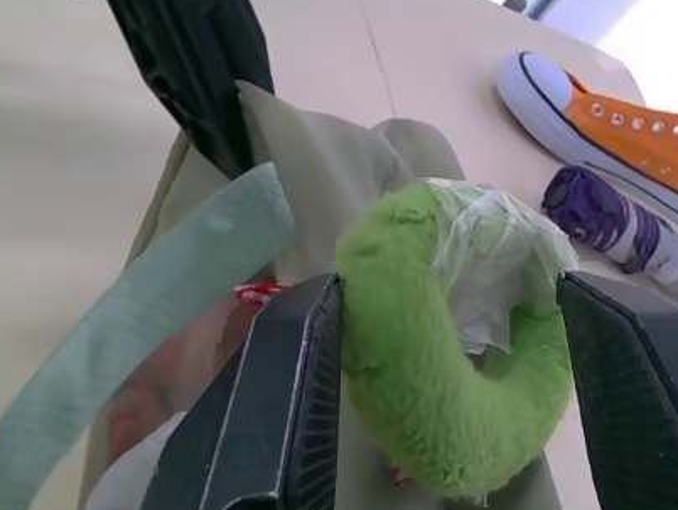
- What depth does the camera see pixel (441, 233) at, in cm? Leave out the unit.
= 10.3
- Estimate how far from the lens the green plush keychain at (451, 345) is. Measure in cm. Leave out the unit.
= 10.0
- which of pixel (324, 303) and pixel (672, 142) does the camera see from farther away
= pixel (672, 142)
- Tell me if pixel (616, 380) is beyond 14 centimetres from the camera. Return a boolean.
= False
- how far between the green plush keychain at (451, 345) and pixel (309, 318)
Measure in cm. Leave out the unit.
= 3.0
